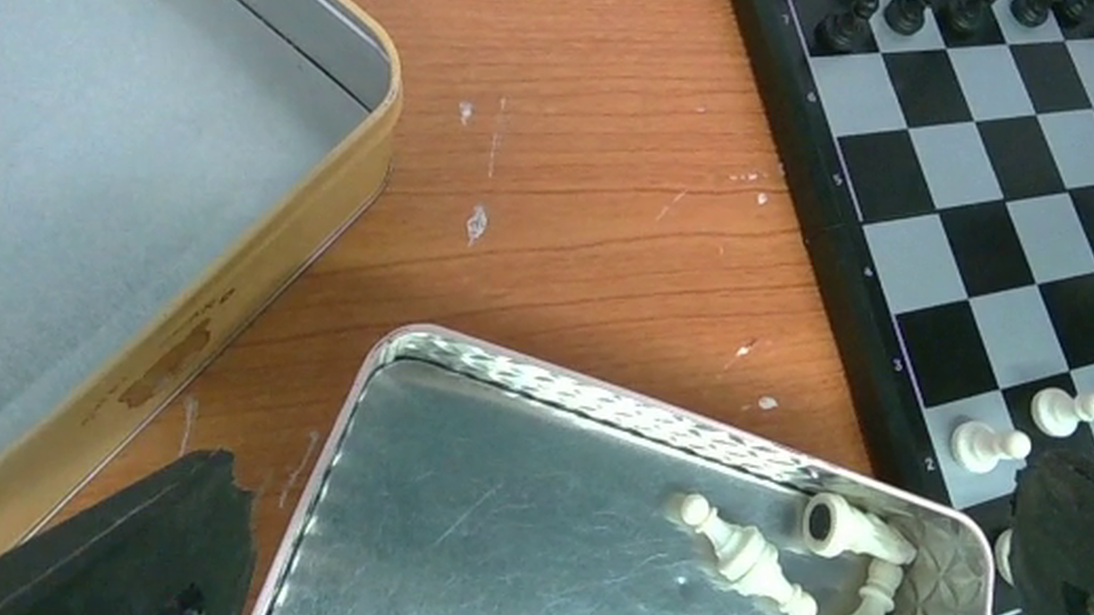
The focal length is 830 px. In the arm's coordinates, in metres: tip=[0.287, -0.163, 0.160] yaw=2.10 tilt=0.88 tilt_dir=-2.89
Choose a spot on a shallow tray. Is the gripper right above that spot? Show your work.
Shallow tray: pixel (589, 394)
Where the gripper would land: (463, 533)
Error right in the picture ≈ 0.026 m
Error up in the picture ≈ 0.033 m
Picture right, in the arm's axes = (cos(yaw), sin(yaw)) = (cos(2.10), sin(2.10)) = (-0.505, 0.863)
Picture up, in the arm's axes = (-sin(yaw), cos(yaw)) = (-0.863, -0.505)
Move = error right × picture right + error up × picture up = 0.026 × (-0.505, 0.863) + 0.033 × (-0.863, -0.505) = (-0.042, 0.006) m
Target = tip + move = (0.287, -0.163) + (-0.042, 0.006) = (0.245, -0.157) m
Distance to move = √((-0.042)² + 0.006²) = 0.042 m
Lined up (within 0.02 m)? 0.042 ≥ 0.02, so no
